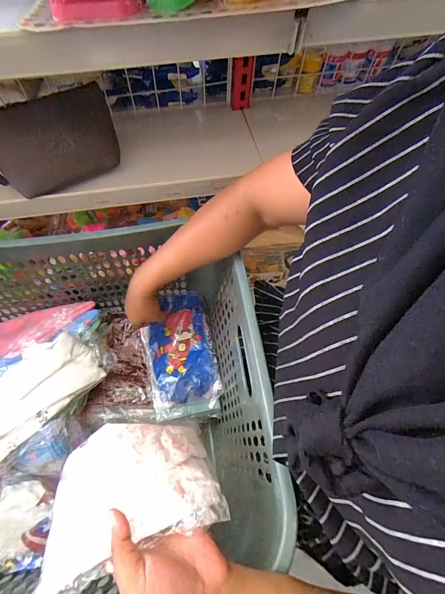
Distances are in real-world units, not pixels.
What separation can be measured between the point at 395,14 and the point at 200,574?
56.1 cm

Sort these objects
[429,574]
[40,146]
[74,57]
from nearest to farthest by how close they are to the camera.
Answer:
1. [429,574]
2. [74,57]
3. [40,146]

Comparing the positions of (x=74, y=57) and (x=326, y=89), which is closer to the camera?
(x=74, y=57)

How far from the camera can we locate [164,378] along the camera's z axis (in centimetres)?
53.9

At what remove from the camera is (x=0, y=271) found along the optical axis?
0.46 meters

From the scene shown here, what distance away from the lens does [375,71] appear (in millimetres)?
591

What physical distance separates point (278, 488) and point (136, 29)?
47.0 cm

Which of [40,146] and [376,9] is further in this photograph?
[40,146]

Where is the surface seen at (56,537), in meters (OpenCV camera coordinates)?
(-0.155, 0.215, 0.291)

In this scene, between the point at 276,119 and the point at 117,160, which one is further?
the point at 276,119

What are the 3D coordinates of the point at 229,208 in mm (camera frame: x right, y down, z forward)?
(7, -113, 347)

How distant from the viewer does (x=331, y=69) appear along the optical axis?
22.47 inches

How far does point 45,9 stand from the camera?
0.780 feet

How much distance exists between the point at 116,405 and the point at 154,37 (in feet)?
1.80

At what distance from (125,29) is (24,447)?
0.55 m

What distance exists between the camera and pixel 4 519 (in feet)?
1.36

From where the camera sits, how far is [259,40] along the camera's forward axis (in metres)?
0.28

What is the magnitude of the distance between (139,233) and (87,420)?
345mm

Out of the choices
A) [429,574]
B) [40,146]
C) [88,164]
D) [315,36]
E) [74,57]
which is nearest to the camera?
[429,574]

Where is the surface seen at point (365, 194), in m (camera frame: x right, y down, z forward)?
(0.096, -0.072, 0.197)

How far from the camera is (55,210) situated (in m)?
0.45

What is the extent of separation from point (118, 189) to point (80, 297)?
261mm

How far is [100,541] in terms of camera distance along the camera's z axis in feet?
0.90
